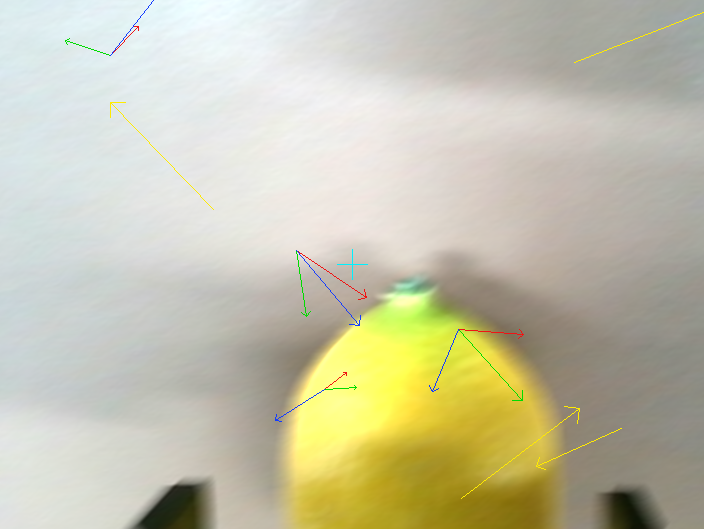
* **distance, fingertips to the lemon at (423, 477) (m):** 0.04
